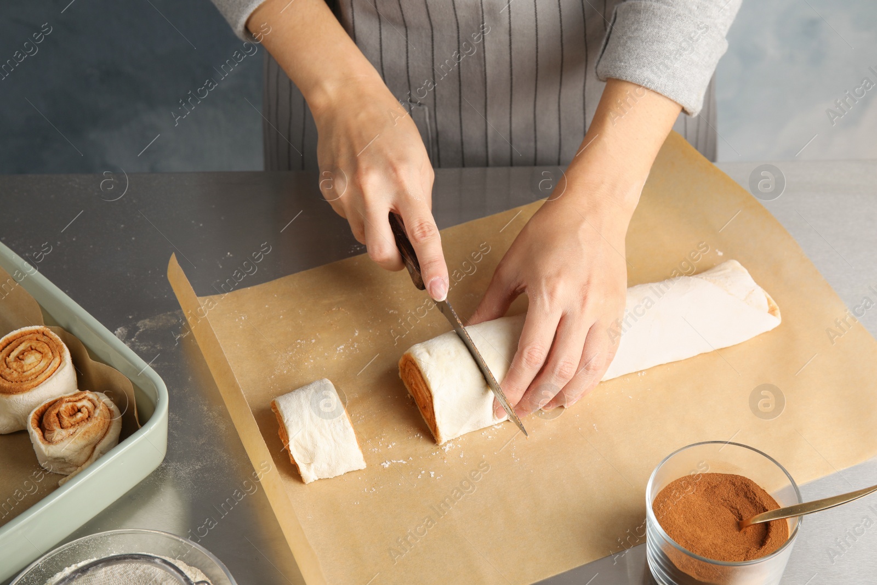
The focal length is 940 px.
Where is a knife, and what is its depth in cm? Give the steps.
Pixel: (449, 315)
Endpoints: (389, 215), (526, 436)
Size in the image = √((526 - 389)² + (436 - 215)²) = 260 px
Real size ≈ 21.8 cm
Distance from the camera = focal length · real size / size in the image = 940 · 21.8 / 260 = 78.8 cm
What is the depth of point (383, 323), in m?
0.842
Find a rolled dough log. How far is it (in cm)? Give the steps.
Pixel: (638, 349)
Endpoints: (410, 391), (773, 299)
Size in the image = √((773 - 410)² + (391 - 299)²) = 374 px
Real size ≈ 32.0 cm
Distance from the camera = focal length · real size / size in the image = 940 · 32.0 / 374 = 80.4 cm
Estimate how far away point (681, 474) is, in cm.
68.5
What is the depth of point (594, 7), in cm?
87.3
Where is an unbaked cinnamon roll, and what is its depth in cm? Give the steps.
Pixel: (74, 431)
Endpoints: (36, 452), (118, 408)
Size in the image = √((118 - 36)² + (452 - 408)²) = 93 px
Real size ≈ 6.7 cm
Distance from the camera = focal length · real size / size in the image = 940 · 6.7 / 93 = 67.7 cm
